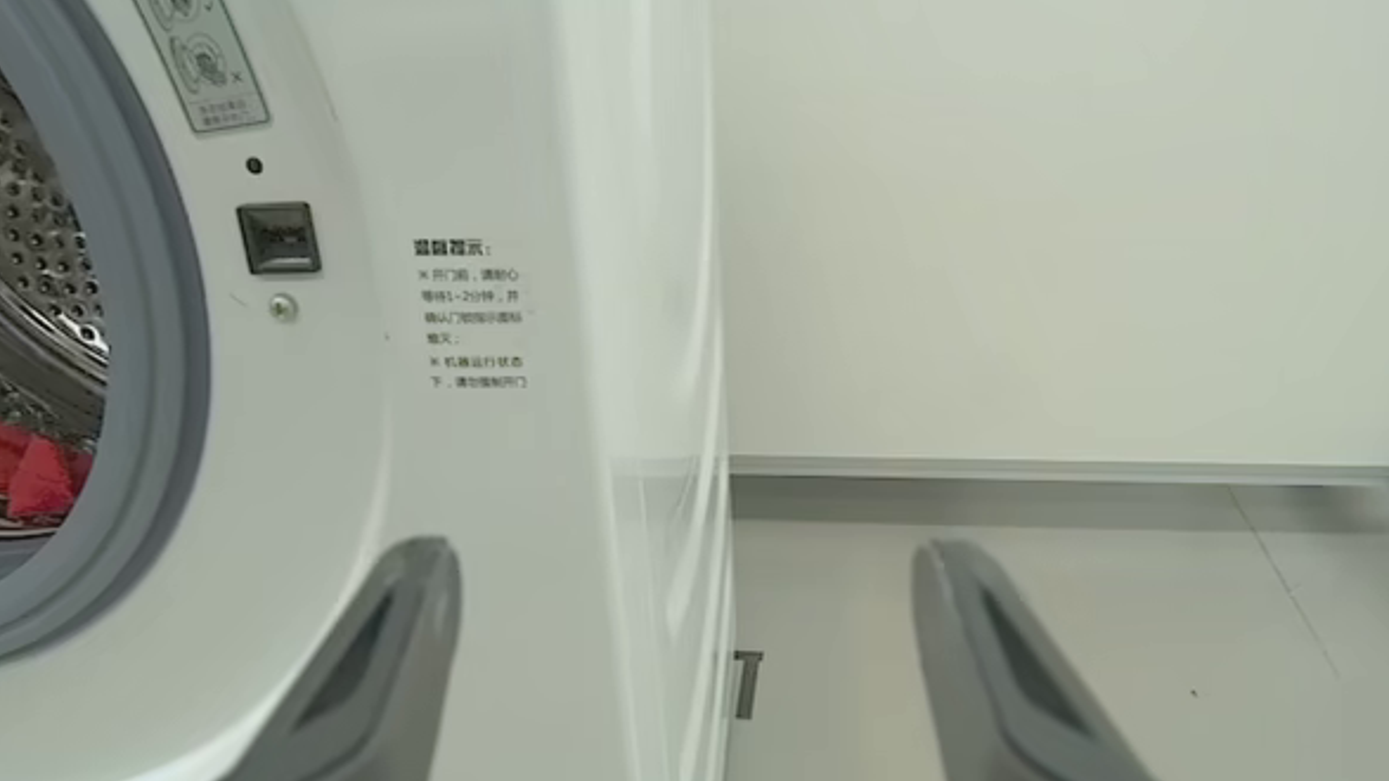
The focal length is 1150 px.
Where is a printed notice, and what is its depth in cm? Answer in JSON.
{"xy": [467, 275], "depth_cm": 30.5}
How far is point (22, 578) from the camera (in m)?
0.393
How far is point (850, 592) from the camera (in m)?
0.954
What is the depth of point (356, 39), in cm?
27.9
